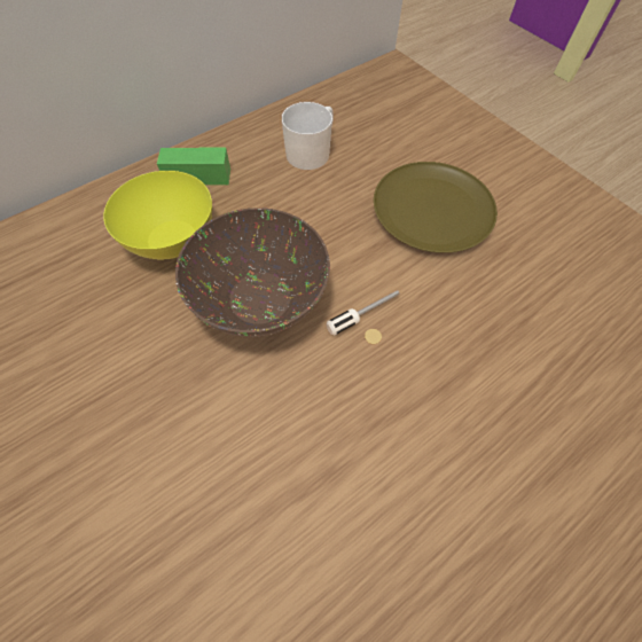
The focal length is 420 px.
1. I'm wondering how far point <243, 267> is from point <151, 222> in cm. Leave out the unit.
17.7
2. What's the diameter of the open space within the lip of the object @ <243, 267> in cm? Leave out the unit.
19.5
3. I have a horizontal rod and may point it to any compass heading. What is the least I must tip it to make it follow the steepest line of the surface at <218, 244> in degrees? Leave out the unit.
59
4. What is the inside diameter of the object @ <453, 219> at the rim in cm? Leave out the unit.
19.9
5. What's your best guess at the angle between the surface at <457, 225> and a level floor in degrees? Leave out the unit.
0
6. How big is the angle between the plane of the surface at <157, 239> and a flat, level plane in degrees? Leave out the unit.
0
